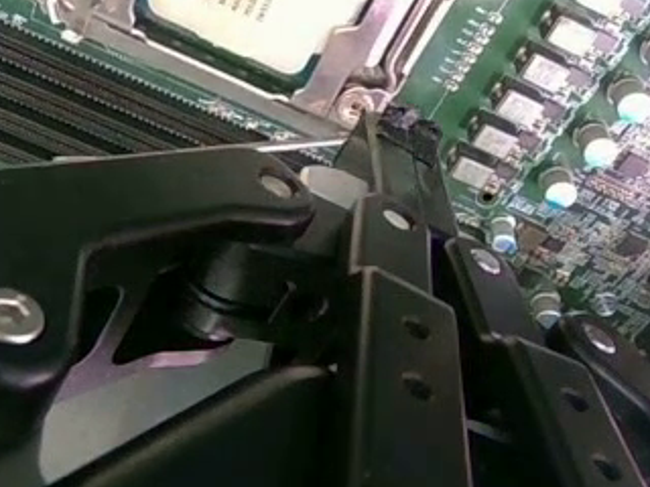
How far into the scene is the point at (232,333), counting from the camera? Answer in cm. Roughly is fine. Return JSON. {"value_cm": 11}
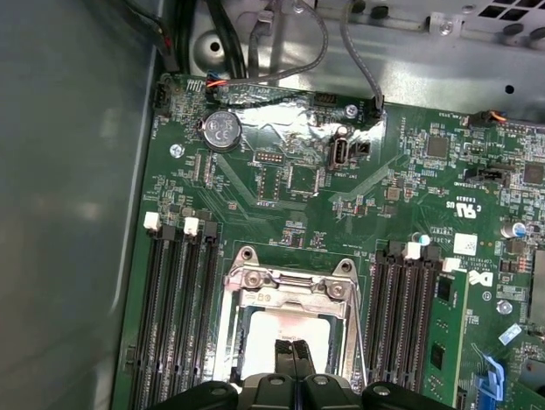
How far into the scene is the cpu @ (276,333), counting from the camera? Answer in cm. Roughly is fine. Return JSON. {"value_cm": 18}
